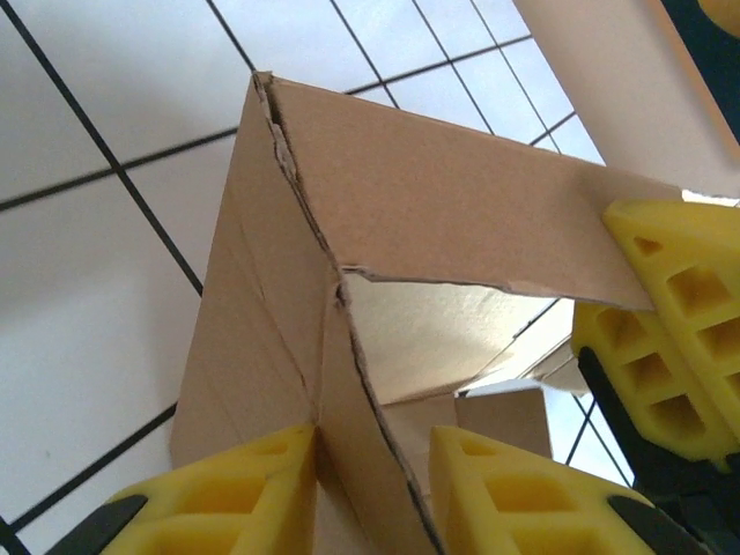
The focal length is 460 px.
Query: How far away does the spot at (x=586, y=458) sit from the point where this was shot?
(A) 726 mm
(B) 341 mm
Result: B
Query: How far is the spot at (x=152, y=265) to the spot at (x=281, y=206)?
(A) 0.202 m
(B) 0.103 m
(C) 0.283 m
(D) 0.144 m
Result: D
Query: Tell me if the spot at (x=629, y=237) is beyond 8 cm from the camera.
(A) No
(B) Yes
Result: B
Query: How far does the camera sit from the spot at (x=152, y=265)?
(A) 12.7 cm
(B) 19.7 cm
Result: B
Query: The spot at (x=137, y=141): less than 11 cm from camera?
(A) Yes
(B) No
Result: B
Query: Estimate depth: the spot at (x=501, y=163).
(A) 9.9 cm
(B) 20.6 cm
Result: A
